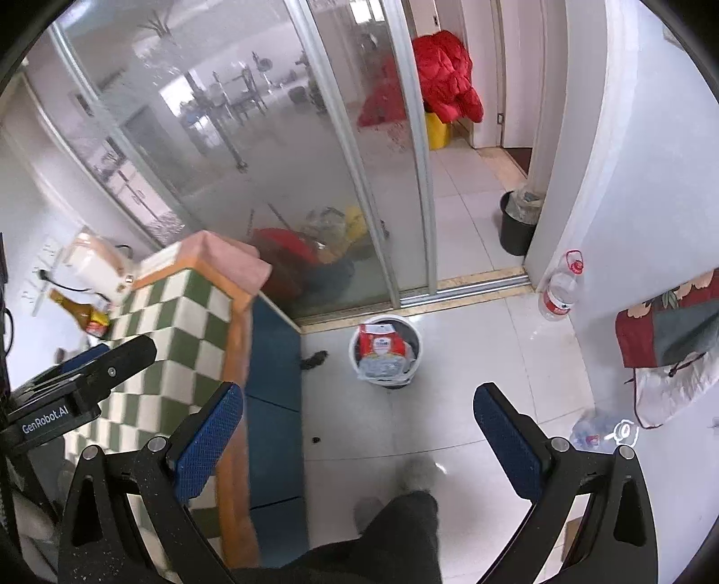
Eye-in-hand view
How far does the camera sit from the white round trash bin at x=416, y=339? No need to be exact. Tell me briefly.
About 90 cm from the camera.
What's the straight distance from the black bin at x=517, y=225 over to the white round trash bin at x=416, y=339? No need to be exact. Answer in a sentence.
That's roughly 70 cm.
The spot at x=271, y=462 vs the black bin at x=517, y=225, which is nearer the lens? Answer in a sentence.
The spot at x=271, y=462 is closer to the camera.
Camera distance of the spot at x=442, y=178? No need to be exact. Tell me briefly.
Maybe 162 cm.
